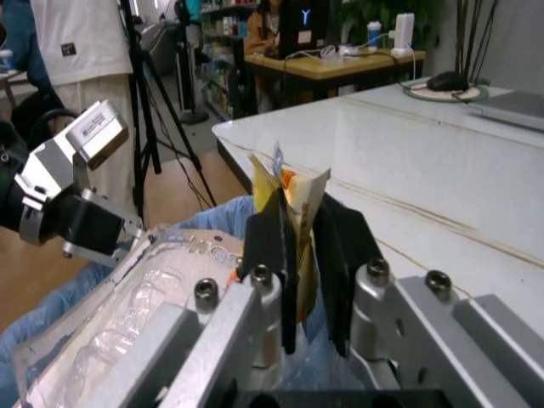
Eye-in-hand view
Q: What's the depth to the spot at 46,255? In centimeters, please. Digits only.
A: 175.4
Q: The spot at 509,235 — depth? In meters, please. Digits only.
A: 0.309
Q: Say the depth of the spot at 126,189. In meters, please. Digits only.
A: 1.142
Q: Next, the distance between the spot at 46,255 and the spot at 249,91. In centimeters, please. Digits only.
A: 163.5
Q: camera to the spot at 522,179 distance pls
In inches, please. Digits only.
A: 15.6
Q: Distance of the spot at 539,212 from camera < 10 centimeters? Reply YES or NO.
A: NO
